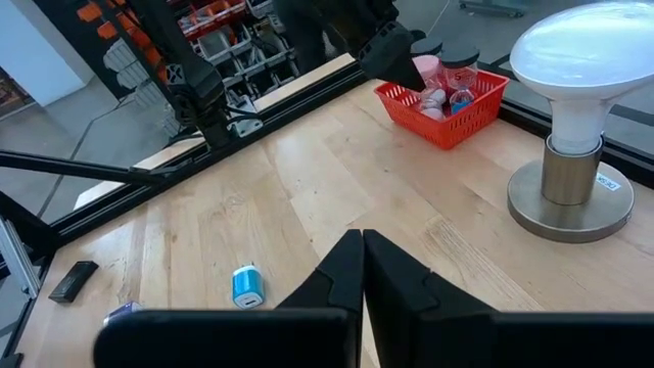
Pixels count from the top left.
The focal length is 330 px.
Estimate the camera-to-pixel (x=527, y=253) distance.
301 mm
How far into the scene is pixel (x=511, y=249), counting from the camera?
308 mm
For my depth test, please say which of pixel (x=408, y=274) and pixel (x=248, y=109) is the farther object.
pixel (x=248, y=109)
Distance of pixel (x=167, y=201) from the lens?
592 mm
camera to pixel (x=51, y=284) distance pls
526 mm
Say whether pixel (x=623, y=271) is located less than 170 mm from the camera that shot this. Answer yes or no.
no
